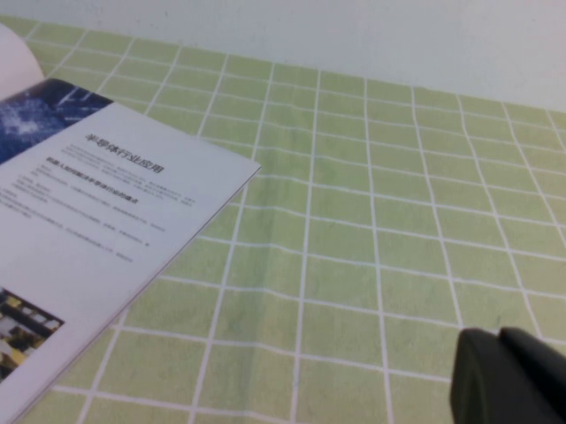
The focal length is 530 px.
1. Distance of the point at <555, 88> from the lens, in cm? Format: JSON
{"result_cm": 57.3}
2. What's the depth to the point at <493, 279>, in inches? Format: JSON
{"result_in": 14.3}
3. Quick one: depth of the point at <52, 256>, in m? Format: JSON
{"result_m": 0.318}
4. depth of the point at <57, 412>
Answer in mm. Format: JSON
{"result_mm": 248}
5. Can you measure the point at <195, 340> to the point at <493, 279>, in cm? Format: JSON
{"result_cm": 20.4}
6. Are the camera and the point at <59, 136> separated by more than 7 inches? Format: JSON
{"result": true}
